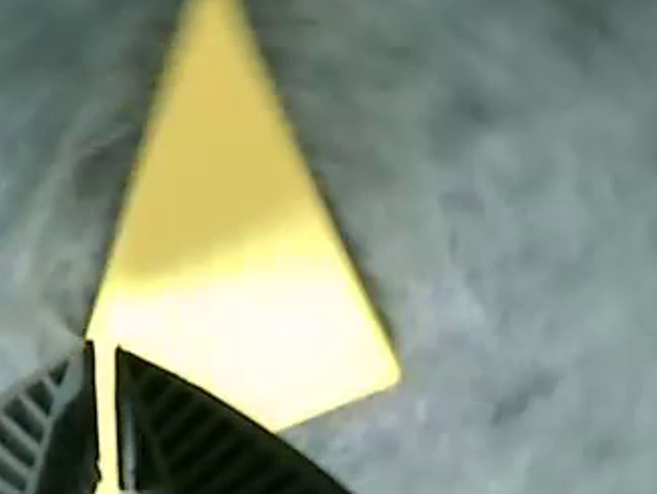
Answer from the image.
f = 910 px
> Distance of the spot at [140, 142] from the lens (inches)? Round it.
About 5 inches from the camera.
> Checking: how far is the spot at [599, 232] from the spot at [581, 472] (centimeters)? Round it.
Around 4 centimeters.
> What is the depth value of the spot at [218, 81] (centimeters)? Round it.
Looks like 13 centimeters.
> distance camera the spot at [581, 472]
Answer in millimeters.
161 millimeters, roughly.
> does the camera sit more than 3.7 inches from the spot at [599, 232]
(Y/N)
Y
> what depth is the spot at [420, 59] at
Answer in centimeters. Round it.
13 centimeters.
